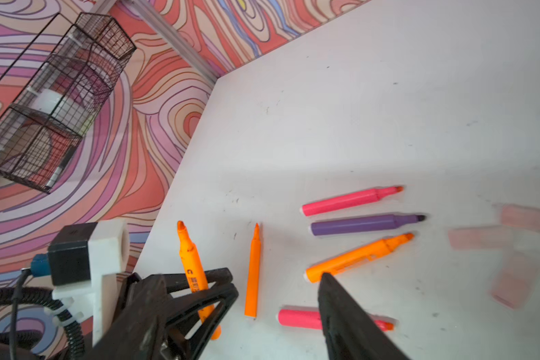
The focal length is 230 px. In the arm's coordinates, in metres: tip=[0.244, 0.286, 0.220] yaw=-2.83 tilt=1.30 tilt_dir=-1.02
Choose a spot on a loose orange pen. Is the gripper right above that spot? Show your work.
Loose orange pen: pixel (253, 271)
Where the gripper would land: (384, 336)
Offset right in the image ≈ -0.141 m
Offset up in the image ≈ 0.082 m
Image right, in the arm's axes = (cos(yaw), sin(yaw)) = (cos(-2.83), sin(-2.83)) = (-0.952, -0.307)
Image up, in the arm's axes = (-sin(yaw), cos(yaw)) = (0.307, -0.952)
Move = offset right * image right + offset up * image up = -0.141 * (-0.952, -0.307) + 0.082 * (0.307, -0.952) = (0.159, -0.035) m
Target = tip + move = (0.244, 0.286) + (0.159, -0.035) = (0.403, 0.251) m
Distance to move = sqrt(0.159^2 + (-0.035)^2) = 0.163 m
Lined up (within 0.02 m)? 0.163 >= 0.02, so no
